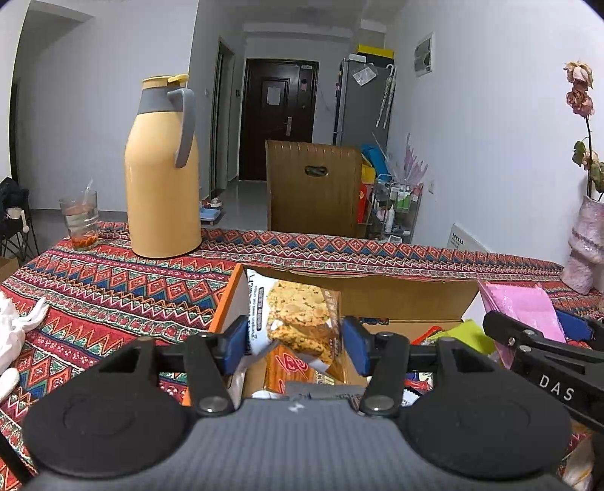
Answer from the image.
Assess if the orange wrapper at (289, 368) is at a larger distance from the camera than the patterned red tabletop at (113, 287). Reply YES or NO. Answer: NO
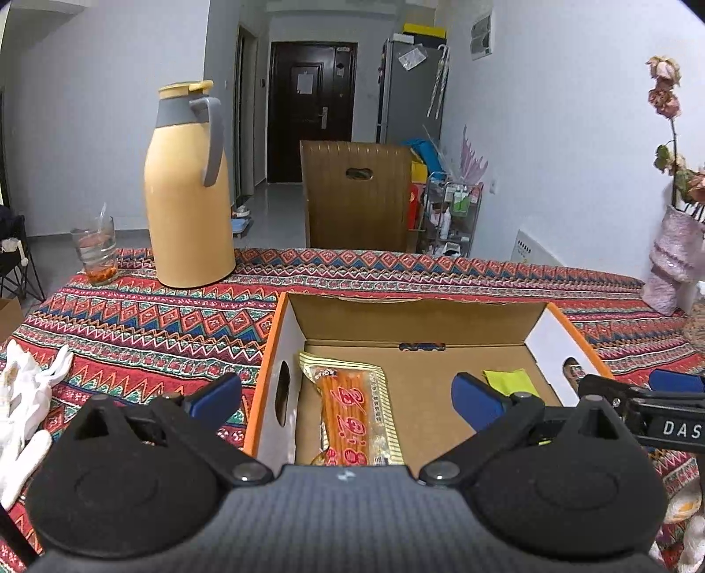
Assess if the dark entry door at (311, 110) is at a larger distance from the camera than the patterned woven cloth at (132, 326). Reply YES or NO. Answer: YES
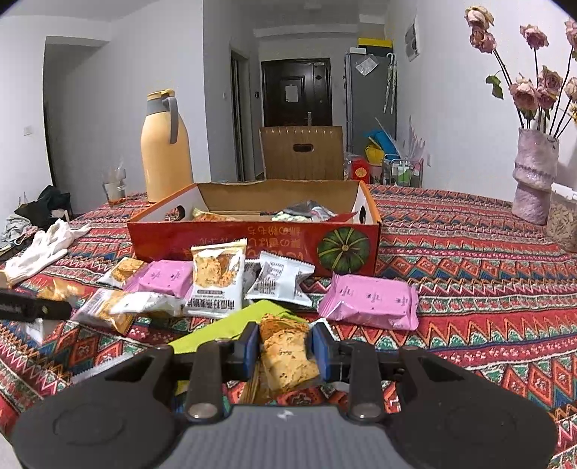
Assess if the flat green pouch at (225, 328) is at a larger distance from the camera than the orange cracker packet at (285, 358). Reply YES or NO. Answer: YES
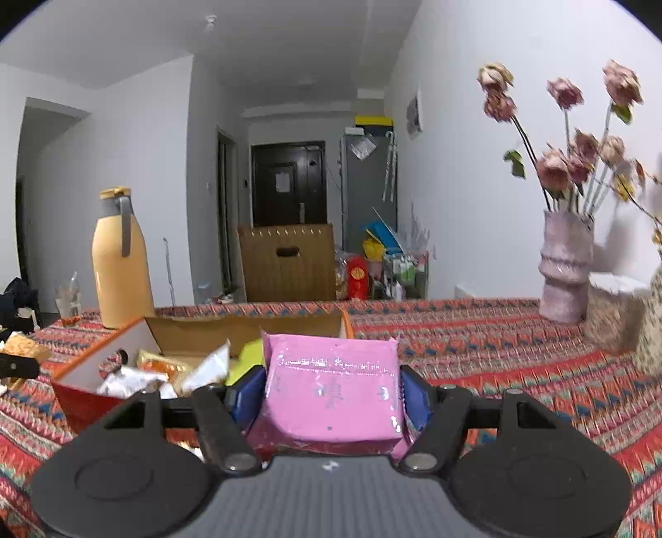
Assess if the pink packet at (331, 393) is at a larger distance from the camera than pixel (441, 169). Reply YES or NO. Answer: NO
